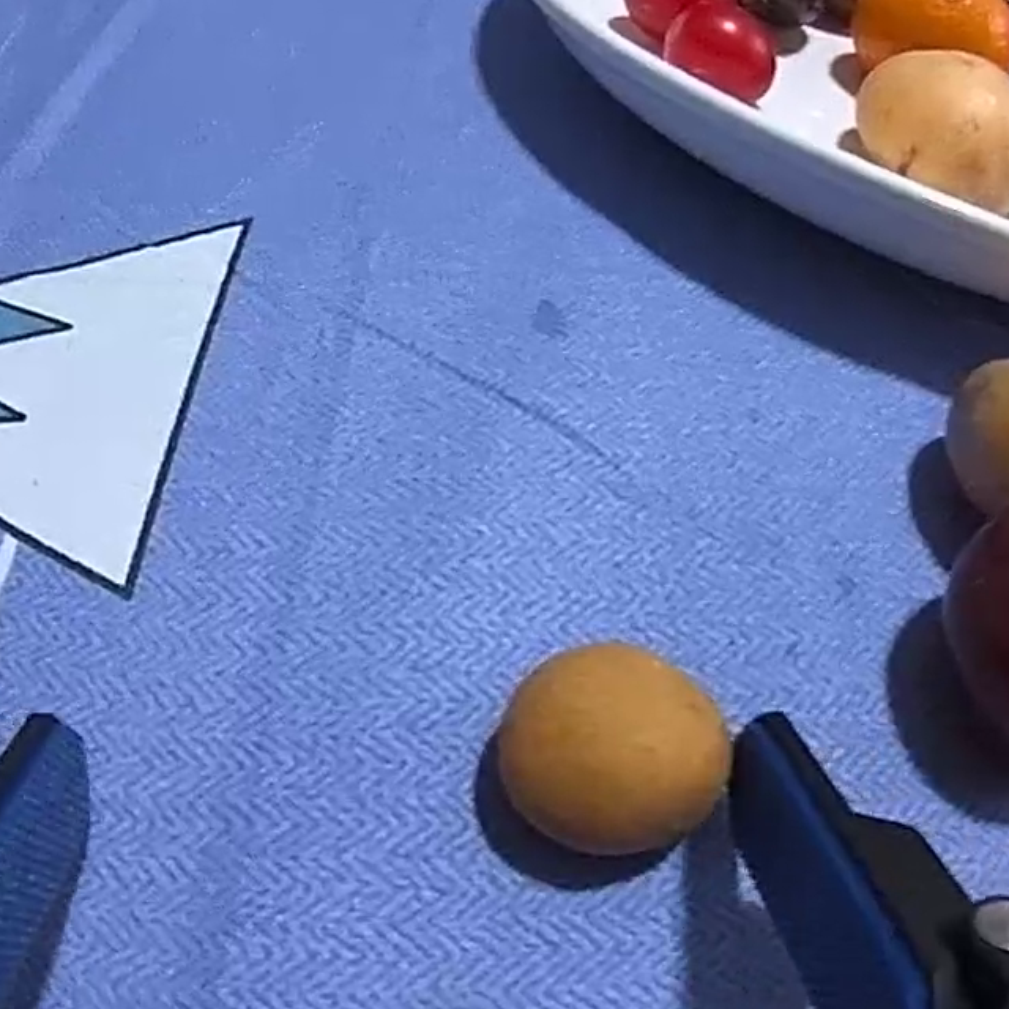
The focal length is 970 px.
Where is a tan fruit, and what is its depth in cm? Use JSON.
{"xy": [612, 768], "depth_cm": 10.6}
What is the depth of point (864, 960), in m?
0.07
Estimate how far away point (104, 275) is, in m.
0.19
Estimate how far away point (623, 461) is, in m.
0.16
